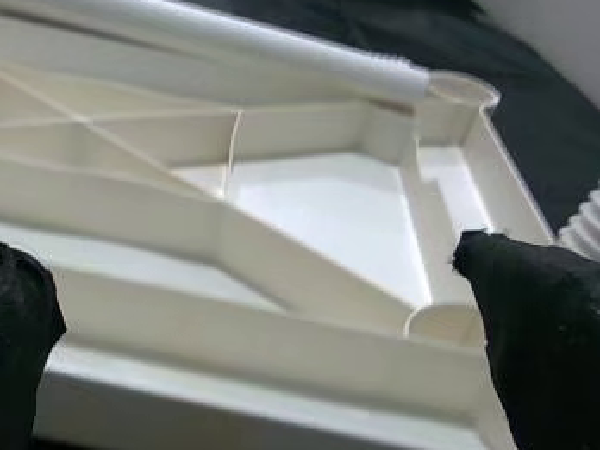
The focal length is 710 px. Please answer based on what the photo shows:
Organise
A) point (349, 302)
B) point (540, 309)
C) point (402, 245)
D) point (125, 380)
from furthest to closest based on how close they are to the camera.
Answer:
point (402, 245) > point (349, 302) > point (125, 380) > point (540, 309)

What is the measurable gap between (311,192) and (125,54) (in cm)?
15.3

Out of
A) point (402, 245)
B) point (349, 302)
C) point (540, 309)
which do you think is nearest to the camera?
point (540, 309)

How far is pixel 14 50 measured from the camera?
0.419m

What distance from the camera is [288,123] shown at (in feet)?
1.334

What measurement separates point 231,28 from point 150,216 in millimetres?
178

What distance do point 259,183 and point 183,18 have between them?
0.127 meters

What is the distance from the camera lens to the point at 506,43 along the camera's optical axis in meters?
0.756

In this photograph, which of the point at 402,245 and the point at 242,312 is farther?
the point at 402,245

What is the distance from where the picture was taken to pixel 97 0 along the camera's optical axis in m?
0.423

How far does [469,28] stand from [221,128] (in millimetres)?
475

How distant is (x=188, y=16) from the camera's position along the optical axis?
425 millimetres

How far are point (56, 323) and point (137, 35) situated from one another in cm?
35.9

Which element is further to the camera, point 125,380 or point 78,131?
point 78,131

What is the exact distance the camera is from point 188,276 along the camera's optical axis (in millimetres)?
284

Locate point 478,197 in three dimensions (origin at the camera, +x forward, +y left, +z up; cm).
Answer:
(40.4, -9.7, 1.5)

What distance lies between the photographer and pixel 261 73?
436 millimetres

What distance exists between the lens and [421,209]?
386 mm

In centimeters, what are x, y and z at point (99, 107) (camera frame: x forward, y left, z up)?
(38.8, 11.4, 6.7)

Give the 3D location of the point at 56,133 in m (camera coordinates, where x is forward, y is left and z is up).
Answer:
(0.321, 0.115, 0.043)

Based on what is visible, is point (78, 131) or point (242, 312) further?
point (78, 131)

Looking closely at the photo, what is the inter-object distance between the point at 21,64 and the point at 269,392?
0.281 meters

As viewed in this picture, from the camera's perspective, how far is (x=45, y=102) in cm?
34.4
